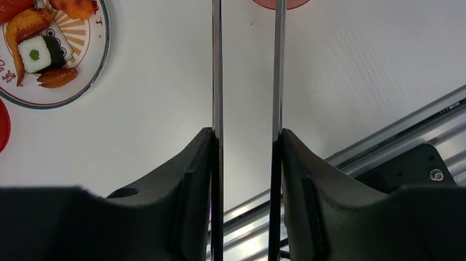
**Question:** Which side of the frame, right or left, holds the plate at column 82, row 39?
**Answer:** Left.

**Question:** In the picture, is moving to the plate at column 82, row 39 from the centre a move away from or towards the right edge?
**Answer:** Away from.

